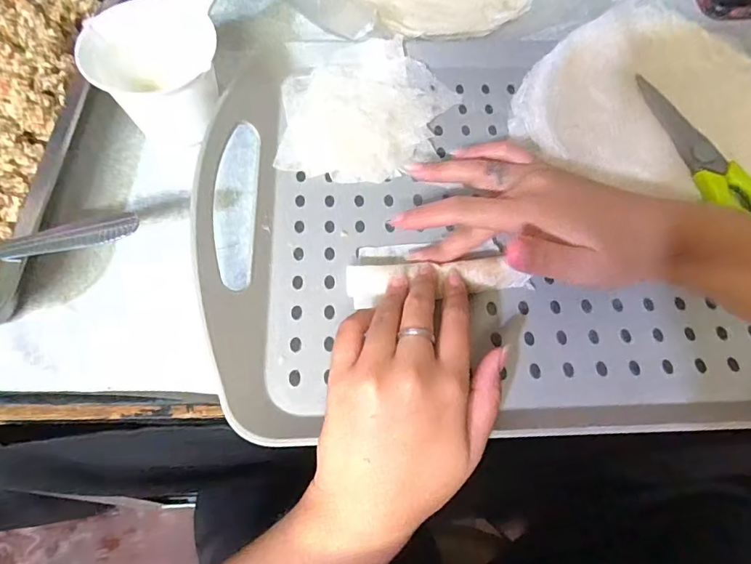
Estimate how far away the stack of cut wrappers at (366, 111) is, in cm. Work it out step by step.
Opposite edges: (281, 102), (459, 102)
True size ≈ 13.6 cm
Size in pixels = 459 - 281 = 178 px
Focal length ≈ 460 px
Distance = focal length × true size / size in pixels = 460 × 13.6 / 178 = 35.1 cm
